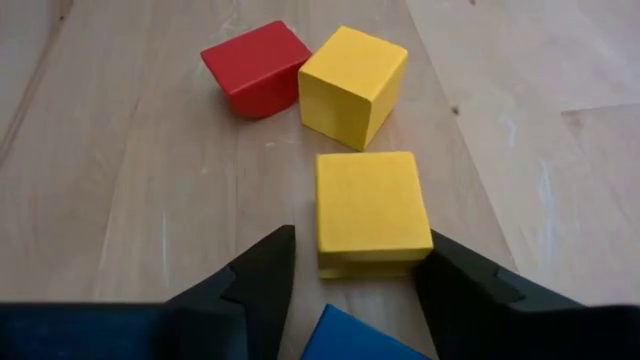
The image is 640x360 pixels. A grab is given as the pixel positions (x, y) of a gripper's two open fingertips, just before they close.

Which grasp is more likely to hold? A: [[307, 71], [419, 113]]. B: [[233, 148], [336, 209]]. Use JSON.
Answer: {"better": "A", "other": "misses"}

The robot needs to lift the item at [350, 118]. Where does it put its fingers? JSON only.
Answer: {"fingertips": [[277, 84], [433, 116]]}

